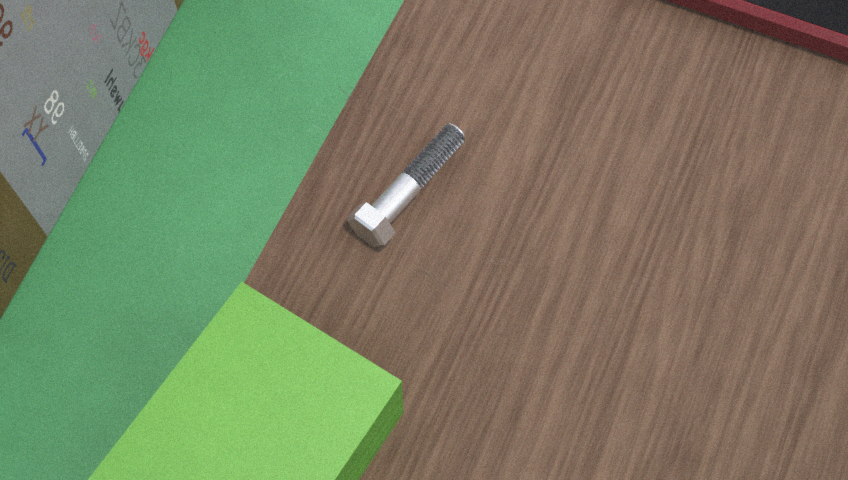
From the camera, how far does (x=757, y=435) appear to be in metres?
0.221

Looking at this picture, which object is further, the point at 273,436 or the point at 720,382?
the point at 720,382

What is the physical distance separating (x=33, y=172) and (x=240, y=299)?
0.054 metres

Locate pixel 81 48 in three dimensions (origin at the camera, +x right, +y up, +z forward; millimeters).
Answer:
(-72, 40, 227)

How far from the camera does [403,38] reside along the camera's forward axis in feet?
0.863

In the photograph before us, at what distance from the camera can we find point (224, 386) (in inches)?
7.99

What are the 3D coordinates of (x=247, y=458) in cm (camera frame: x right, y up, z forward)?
(-3.2, -4.0, 19.7)

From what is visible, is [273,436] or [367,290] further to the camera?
[367,290]

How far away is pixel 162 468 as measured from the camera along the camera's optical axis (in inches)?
7.73

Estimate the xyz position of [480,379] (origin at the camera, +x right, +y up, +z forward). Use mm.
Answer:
(12, -29, 226)

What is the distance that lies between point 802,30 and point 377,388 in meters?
0.136

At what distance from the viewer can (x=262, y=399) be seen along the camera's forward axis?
20.2cm

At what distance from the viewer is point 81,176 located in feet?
0.806

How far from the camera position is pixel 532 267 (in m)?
0.237

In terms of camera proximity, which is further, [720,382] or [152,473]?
[720,382]

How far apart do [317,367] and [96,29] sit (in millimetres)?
89

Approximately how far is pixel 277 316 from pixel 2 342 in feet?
0.214

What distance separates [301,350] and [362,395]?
0.015m

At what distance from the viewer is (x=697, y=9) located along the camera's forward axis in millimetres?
264

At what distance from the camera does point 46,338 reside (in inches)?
9.06

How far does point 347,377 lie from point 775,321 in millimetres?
94
